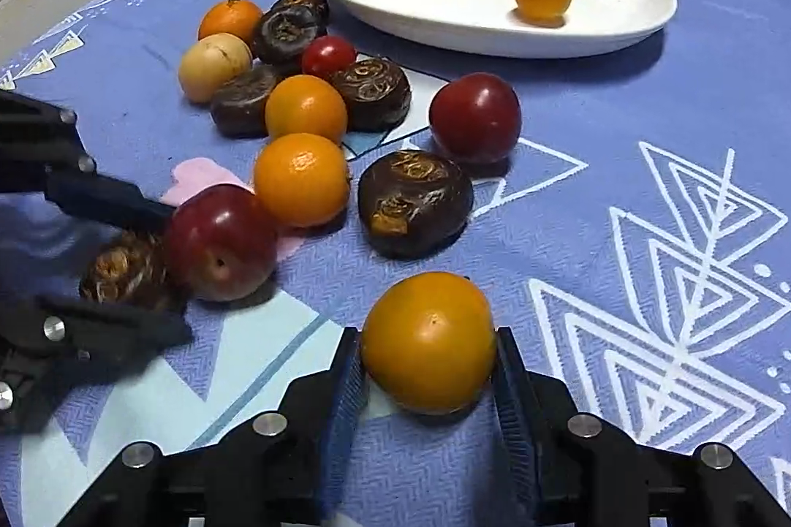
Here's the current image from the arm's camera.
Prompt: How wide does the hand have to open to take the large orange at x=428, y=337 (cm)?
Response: About 3 centimeters

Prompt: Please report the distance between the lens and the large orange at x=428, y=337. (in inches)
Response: About 4 inches

